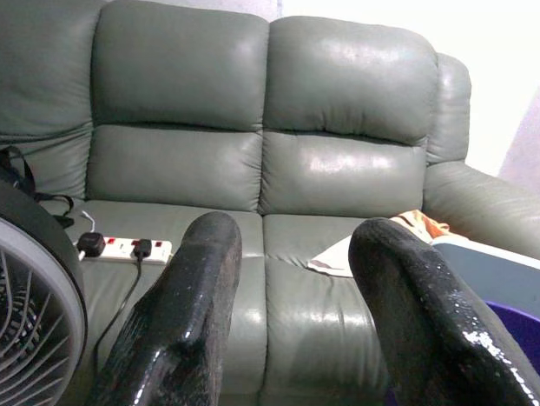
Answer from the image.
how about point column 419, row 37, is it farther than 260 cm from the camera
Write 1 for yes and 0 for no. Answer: 0
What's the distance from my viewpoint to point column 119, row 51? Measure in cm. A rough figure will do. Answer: 98
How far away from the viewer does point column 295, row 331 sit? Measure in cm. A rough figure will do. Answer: 64
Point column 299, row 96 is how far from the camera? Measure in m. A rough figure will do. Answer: 1.02
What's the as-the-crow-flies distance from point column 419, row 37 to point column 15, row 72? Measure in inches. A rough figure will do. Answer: 46
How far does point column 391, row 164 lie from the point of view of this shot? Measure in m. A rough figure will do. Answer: 1.07
